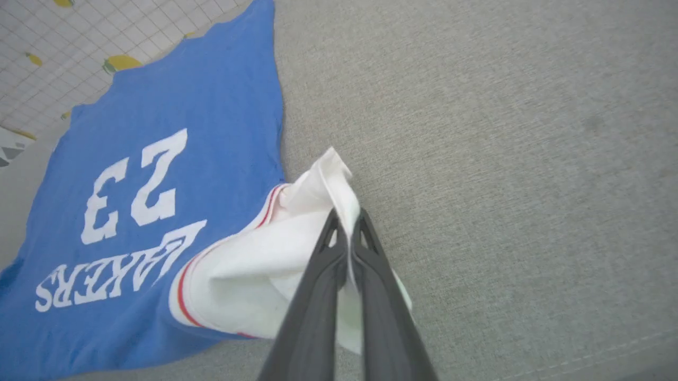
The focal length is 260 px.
<question>At what distance from the camera does the point at <170, 270> appear?</question>
<answer>178 millimetres.</answer>
<question>Depth check: is the point at <585, 216> in front of the point at <389, 117> from the camera's point of view?</question>
<answer>Yes.</answer>
<question>What distance separates the point at <170, 270> from the point at <213, 224>?</question>
<answer>41 millimetres.</answer>
<question>The point at <163, 16> nearer to the lens than the point at <213, 224>?</question>
<answer>No.</answer>
<question>I'd like the distance from the camera to the point at <614, 91>.</question>
<answer>145 millimetres.</answer>
<question>Find the real distance, not the image one, between the point at <268, 215> and the point at <585, 216>.</question>
<answer>172 millimetres.</answer>
<question>What's the z-distance of the point at <268, 215> from the camera?</question>
<answer>161 millimetres.</answer>
<question>Distance from the point at <614, 91> to the point at <163, 16>?</question>
<answer>959 millimetres.</answer>
